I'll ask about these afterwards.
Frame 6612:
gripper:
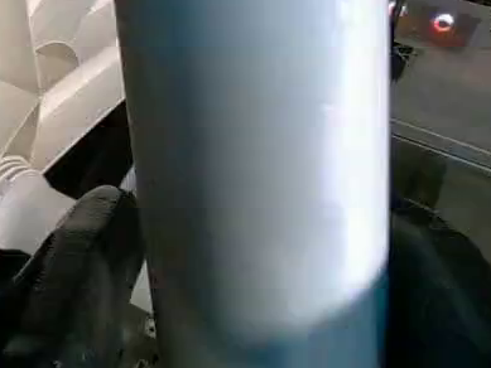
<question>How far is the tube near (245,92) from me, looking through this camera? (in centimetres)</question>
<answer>About 6.9 centimeters from the camera.</answer>
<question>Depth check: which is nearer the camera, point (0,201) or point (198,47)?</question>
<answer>That would be point (198,47).</answer>
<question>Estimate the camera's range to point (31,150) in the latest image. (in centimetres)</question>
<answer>I'd estimate 30.9 centimeters.</answer>
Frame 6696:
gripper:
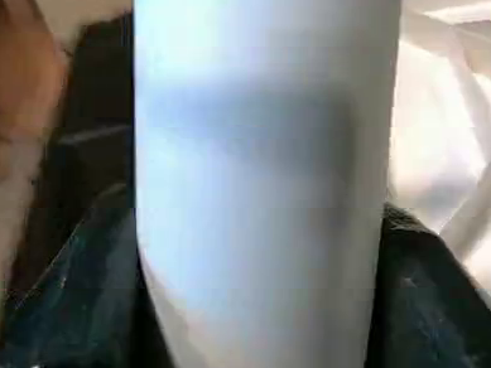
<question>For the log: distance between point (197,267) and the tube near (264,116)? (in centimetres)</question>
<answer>Approximately 2.4 centimeters.</answer>
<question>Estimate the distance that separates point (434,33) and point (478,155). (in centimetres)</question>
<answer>I get 16.1 centimeters.</answer>
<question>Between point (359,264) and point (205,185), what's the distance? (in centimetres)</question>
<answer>roughly 2.7 centimeters</answer>
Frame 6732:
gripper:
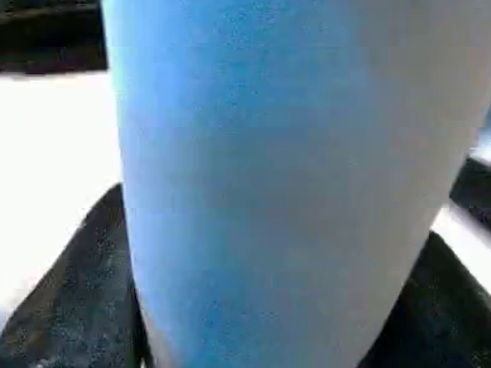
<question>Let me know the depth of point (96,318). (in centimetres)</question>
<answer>The depth is 6.1 centimeters.</answer>
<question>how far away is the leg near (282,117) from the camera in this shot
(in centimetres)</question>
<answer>4.6 centimeters from the camera.</answer>
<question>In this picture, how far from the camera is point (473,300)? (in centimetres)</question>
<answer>Depth: 6.9 centimeters.</answer>
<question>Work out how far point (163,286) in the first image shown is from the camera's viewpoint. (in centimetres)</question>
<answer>That's 8.2 centimeters.</answer>
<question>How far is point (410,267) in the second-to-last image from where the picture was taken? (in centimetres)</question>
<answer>Somewhere near 7.9 centimeters.</answer>
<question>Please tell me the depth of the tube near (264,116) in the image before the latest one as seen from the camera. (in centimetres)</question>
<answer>I'd say 6.6 centimeters.</answer>
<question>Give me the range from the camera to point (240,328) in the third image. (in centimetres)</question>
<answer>Approximately 6.4 centimeters.</answer>
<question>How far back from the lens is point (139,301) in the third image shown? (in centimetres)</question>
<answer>Roughly 7.2 centimeters from the viewpoint.</answer>
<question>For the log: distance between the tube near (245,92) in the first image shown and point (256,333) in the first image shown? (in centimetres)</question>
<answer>Around 3.7 centimeters, point to point.</answer>
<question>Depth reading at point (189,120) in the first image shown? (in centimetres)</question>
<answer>About 7.2 centimeters.</answer>
